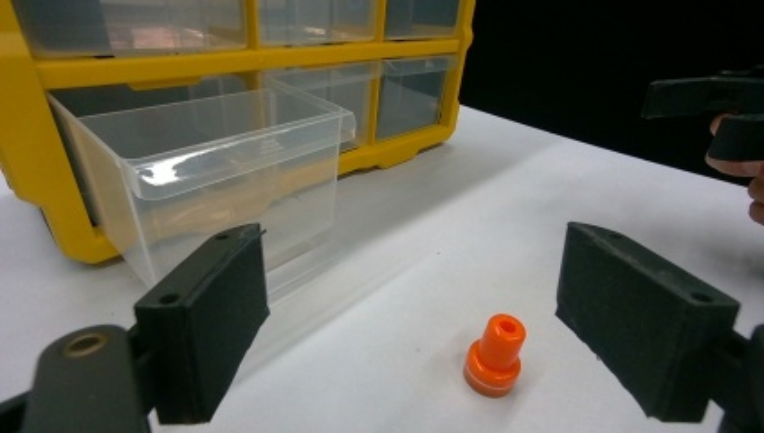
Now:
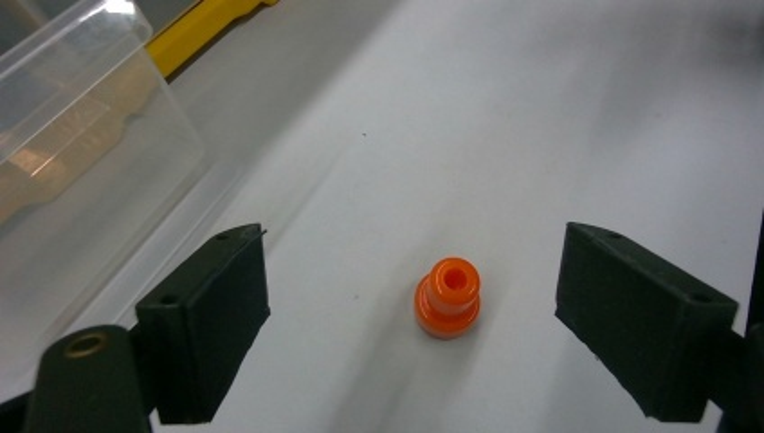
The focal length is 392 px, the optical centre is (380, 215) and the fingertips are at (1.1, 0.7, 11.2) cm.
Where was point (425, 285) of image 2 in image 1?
[478, 343]
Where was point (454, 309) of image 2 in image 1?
[502, 360]
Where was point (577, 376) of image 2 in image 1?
out of view
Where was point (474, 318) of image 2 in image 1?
[516, 379]
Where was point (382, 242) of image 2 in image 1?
[442, 320]
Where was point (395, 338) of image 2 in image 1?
[447, 387]
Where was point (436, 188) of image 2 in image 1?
[488, 296]
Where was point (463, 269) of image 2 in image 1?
[513, 321]
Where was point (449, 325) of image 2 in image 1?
[496, 379]
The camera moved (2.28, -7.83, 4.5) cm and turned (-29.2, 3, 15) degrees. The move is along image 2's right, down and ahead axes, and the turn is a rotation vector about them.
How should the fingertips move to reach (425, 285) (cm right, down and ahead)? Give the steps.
Same point in image 1: (478, 343)
Lens distortion: small
With the camera's turn undone = (478, 343) rotated by (29.2, -3, -15) degrees = (458, 114)
Parallax in y = 114 − 285 = -171 px
Pixels from centre = 114 − 215 = -101 px
Depth = (focal length × move down − pixels from centre × move ahead) / parallax = (392 × (-7.83) − (-101) × 4.5) / (-171) = (-3069.36 − (-454.5)) / (-171) = -2614.86 / (-171) = 15.3 cm
Right of the camera = (x − centre x) × depth / focal length = (425 − 380) × 15.3 / 392 = 1.8 cm
Down from the camera = (y − centre y) × depth / focal length = (285 − 215) × 15.3 / 392 = 2.7 cm
Offset = (right, down, depth) − fingertips = (1.8, 2.7, 15.3) − (1.1, 0.7, 11.2) = (0.7, 2.0, 4.1) cm
Is that point where the fingertips would close? no
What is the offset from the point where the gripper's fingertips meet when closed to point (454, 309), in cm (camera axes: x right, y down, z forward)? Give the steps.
Same point in image 1: (502, 360)
Lens distortion: small
With the camera's turn undone = (502, 360) rotated by (29.2, -3, -15) degrees = (482, 123)
Parallax in y = 123 − 309 = -186 px
Pixels from centre = 123 − 215 = -92 px
Depth = (focal length × move down − pixels from centre × move ahead) / parallax = (392 × (-7.83) − (-92) × 4.5) / (-186) = (-3069.36 − (-414)) / (-186) = -2655.36 / (-186) = 14.3 cm
Right of the camera = (x − centre x) × depth / focal length = (454 − 380) × 14.3 / 392 = 2.7 cm
Down from the camera = (y − centre y) × depth / focal length = (309 − 215) × 14.3 / 392 = 3.4 cm
Offset = (right, down, depth) − fingertips = (2.7, 3.4, 14.3) − (1.1, 0.7, 11.2) = (1.6, 2.7, 3.1) cm
Is that point where the fingertips would close? no
